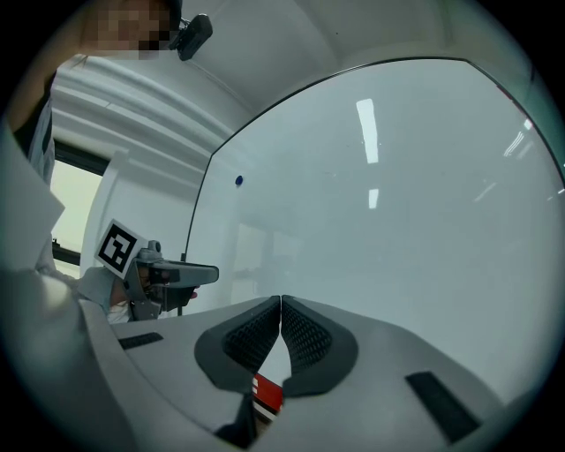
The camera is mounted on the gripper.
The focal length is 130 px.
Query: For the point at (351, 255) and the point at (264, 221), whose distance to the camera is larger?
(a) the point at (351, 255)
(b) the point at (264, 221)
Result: (b) the point at (264, 221)
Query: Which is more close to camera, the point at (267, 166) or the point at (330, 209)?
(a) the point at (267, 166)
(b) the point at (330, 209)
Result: (b) the point at (330, 209)
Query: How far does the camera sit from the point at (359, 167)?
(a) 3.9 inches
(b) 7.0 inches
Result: (b) 7.0 inches
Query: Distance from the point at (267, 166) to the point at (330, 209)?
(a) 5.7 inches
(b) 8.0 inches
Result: (b) 8.0 inches
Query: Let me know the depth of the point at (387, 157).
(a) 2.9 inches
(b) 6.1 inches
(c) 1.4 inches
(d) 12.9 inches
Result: (b) 6.1 inches
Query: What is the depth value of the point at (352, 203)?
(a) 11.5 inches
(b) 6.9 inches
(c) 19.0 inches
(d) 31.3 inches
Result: (b) 6.9 inches
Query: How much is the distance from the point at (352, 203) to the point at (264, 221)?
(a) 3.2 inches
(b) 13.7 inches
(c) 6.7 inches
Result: (c) 6.7 inches
